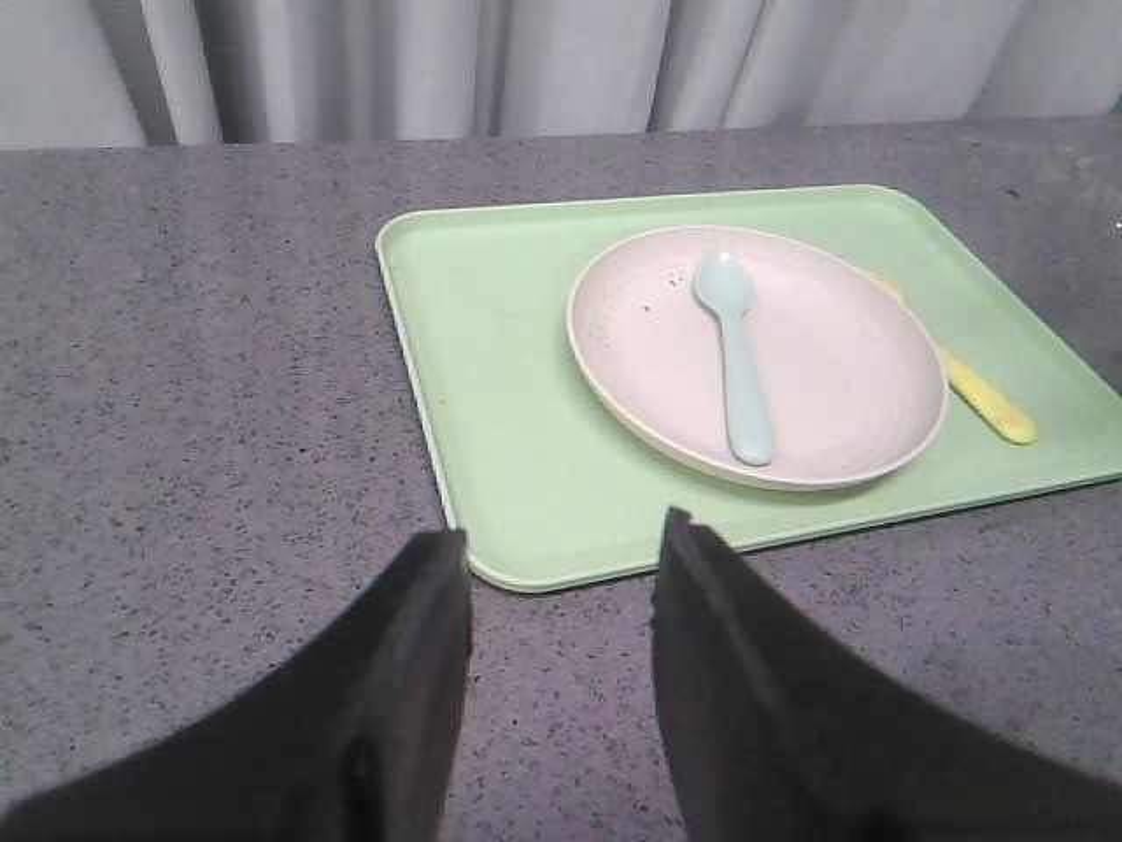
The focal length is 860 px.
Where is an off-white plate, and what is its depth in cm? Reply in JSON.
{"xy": [851, 369], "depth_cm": 47.4}
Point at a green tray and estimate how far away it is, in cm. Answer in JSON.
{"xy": [558, 499], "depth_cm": 39.2}
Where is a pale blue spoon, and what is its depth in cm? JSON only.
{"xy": [723, 288], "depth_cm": 50.1}
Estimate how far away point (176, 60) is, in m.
0.539
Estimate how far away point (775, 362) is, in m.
0.471
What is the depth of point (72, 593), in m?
0.332
